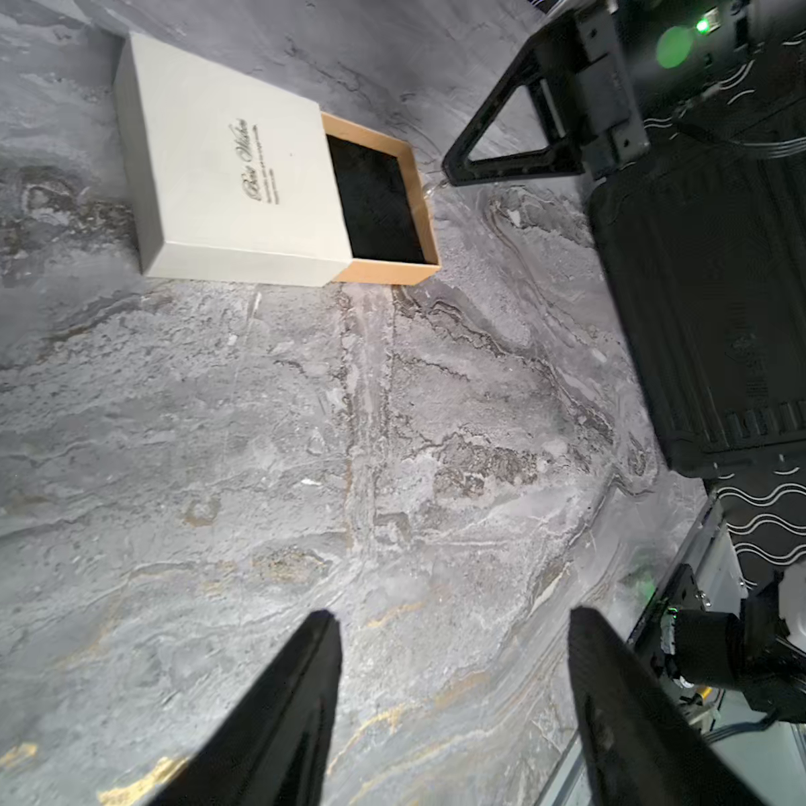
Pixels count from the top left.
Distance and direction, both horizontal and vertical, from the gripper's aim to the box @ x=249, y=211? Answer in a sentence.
For the TCP to aim directly at the box, the required in-plane correction is 0.097 m to the left and 0.059 m up.
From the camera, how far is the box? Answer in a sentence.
Looking through the camera, the box is about 0.211 m away.
